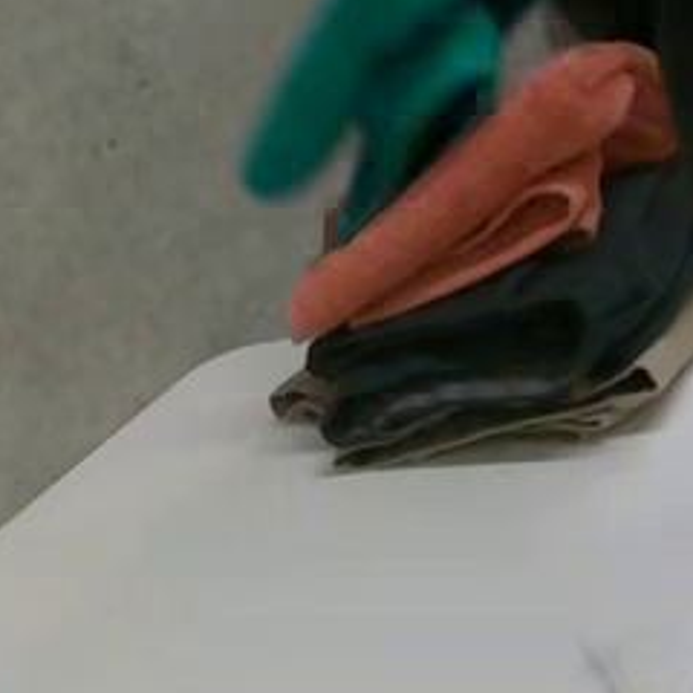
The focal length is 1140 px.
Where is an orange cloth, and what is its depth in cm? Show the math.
Location: (518, 189)
Opposite edges: (441, 158), (528, 259)
Span in the image = √((528 − 441)² + (259 − 158)²) = 133 px
Physical span ≈ 6.7 cm
Depth = focal length × physical span / span in the image = 1140 × 6.7 / 133 = 57.4 cm
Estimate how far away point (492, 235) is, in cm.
58.6
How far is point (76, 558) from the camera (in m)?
0.72
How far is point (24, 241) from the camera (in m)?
0.89
